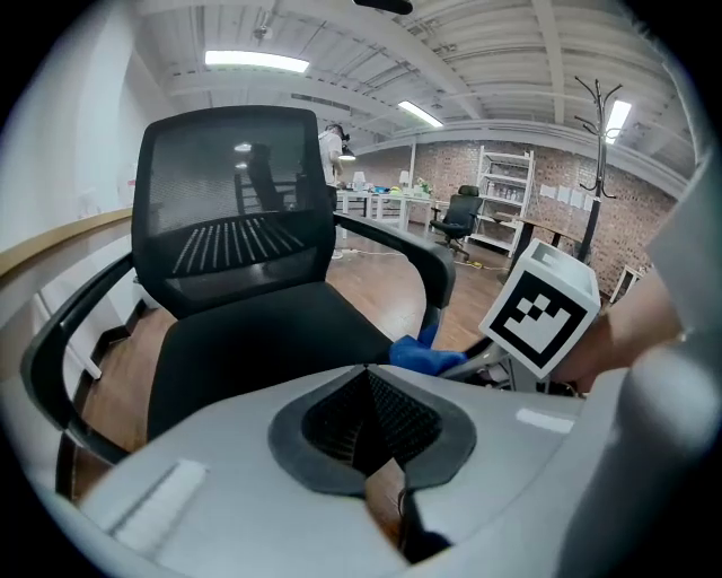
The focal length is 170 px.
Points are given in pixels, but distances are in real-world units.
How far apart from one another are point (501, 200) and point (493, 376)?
3914 mm

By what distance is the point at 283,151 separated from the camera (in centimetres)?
34.9

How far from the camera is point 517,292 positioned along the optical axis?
92 mm

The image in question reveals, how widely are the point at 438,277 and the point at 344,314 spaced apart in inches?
9.89

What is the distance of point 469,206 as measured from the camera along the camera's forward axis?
2.19 metres

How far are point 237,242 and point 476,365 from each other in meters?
0.49

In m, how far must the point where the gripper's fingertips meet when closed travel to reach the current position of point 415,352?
0.15

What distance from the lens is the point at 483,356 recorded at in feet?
0.46

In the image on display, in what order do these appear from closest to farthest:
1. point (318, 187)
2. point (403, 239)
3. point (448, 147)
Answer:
1. point (403, 239)
2. point (318, 187)
3. point (448, 147)

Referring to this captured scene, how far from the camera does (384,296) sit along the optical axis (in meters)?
1.35

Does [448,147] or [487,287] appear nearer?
[487,287]

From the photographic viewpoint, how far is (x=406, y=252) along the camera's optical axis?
0.26 m

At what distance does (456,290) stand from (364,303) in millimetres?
892

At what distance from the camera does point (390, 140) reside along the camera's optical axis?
4345 mm

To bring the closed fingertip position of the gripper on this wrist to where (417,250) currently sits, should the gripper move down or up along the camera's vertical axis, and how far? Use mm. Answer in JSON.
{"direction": "up", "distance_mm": 103}

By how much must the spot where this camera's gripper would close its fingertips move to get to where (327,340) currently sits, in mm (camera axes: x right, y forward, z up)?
(-78, 229, -63)

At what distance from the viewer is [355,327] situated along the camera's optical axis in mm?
373

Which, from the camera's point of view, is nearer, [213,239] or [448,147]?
[213,239]

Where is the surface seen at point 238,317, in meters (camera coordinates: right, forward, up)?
(-0.303, 0.363, -0.082)

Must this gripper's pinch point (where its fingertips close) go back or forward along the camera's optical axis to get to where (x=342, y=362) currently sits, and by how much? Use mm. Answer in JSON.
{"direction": "forward", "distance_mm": 187}

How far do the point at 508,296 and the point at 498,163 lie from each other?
464.1 cm

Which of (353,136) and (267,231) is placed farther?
(353,136)

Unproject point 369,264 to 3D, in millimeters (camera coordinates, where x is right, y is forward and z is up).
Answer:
(85, 1885, 219)

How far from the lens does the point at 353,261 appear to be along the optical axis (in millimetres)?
1944

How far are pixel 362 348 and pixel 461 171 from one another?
16.152 feet

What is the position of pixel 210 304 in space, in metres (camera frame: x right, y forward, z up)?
(-0.399, 0.362, -0.053)

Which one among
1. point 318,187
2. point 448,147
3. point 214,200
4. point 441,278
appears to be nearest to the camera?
point 441,278
